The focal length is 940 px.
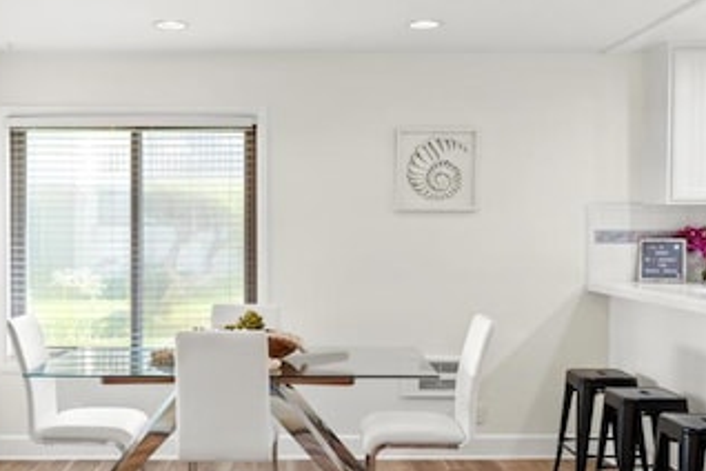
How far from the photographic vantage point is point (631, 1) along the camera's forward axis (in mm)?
4443

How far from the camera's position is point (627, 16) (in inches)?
188

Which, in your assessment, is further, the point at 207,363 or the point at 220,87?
the point at 220,87

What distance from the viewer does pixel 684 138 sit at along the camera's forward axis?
547 centimetres

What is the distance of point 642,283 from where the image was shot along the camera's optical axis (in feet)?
18.5

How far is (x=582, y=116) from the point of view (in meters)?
5.79

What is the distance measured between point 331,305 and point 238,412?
1.91 m

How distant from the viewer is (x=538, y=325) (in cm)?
577

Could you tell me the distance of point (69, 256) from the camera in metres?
5.61

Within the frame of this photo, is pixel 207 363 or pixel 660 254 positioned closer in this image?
pixel 207 363

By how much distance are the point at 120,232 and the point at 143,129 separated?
0.64m

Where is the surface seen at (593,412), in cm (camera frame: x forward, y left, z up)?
(545, -136, -100)

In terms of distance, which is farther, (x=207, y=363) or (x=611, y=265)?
(x=611, y=265)

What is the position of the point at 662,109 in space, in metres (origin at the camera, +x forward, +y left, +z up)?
(5.54, -1.77, 0.72)

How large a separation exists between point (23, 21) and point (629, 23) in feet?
10.2

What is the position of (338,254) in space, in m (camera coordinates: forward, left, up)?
(5.70, 0.09, -0.11)

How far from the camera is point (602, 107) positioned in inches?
228

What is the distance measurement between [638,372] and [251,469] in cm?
226

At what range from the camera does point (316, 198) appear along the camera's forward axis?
5684 mm

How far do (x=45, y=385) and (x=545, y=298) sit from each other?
9.79ft

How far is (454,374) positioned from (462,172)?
1.21 metres
